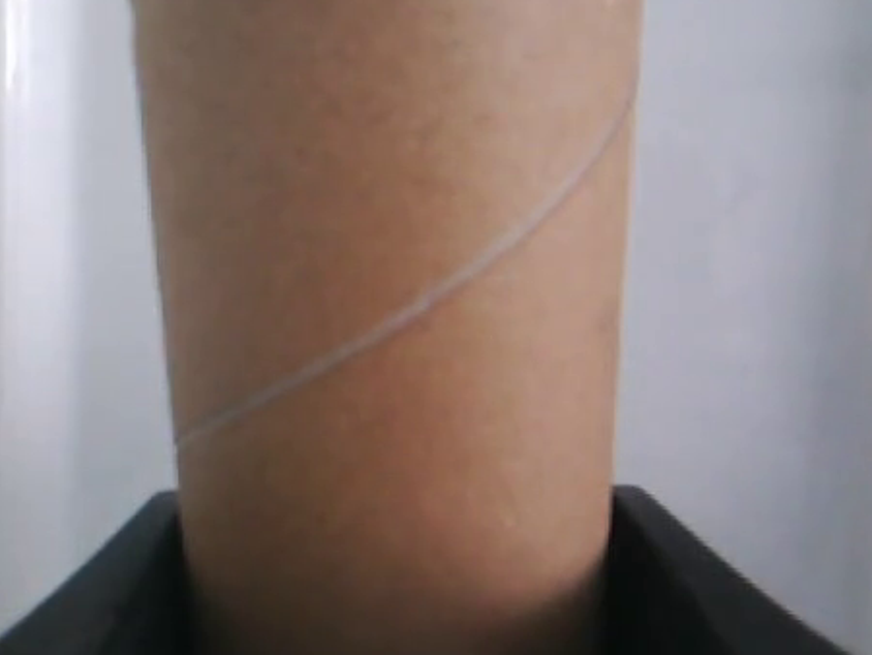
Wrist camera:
what's the in-plane offset to the tray at <768, 268> from the tool tip's line
Use m. Leave out the unit. Positive means right and down.
Answer:
0.067, -0.019
Along the line the hand is pointing, how far ahead of the fingertips does the tray at <768, 268> lie? Use m. Leave out the unit.
Answer:
0.059
What is the fingertip distance to the tube at <390, 268>? Use m. Leave out the unit.
Answer:
0.054
